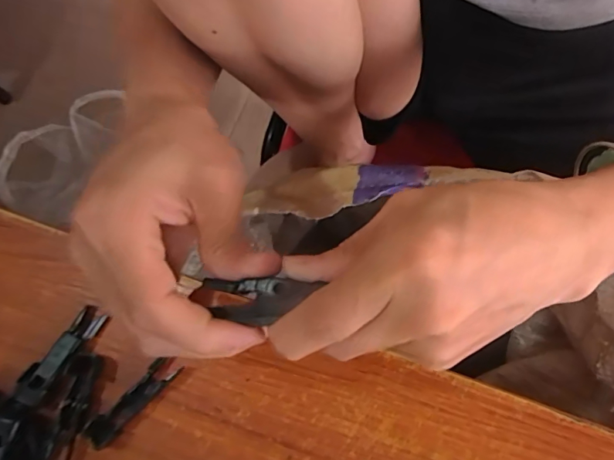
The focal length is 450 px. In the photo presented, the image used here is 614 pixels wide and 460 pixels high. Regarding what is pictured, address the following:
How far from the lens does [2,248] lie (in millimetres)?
294

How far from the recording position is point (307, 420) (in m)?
0.236

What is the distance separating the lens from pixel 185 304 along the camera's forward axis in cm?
16.8

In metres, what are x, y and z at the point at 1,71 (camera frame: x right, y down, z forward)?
(-0.634, -0.334, 1.120)

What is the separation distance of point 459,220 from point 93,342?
0.216 metres

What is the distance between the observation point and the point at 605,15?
0.898 ft

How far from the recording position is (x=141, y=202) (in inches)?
6.90

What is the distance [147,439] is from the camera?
25.1 centimetres

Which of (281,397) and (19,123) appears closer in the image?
(281,397)

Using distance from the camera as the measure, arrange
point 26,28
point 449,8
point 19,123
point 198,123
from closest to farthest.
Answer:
point 198,123, point 449,8, point 19,123, point 26,28

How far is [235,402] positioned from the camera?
246mm

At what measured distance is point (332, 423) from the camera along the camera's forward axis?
23.3 cm

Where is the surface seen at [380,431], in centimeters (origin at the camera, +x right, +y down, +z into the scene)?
(3.9, 10.6, 22.7)

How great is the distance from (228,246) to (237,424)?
0.370ft

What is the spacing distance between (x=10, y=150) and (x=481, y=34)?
67.0 centimetres

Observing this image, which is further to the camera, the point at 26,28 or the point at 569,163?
the point at 26,28

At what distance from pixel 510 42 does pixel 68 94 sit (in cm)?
103.2

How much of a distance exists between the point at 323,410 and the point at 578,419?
135 millimetres

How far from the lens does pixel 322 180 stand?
1.111 feet

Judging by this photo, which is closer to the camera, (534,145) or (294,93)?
(294,93)

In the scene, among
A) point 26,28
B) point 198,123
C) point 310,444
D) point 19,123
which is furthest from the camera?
point 26,28

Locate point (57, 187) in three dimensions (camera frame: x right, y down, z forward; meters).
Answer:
(-0.371, -0.063, 0.776)

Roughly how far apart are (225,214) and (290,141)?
0.314 m
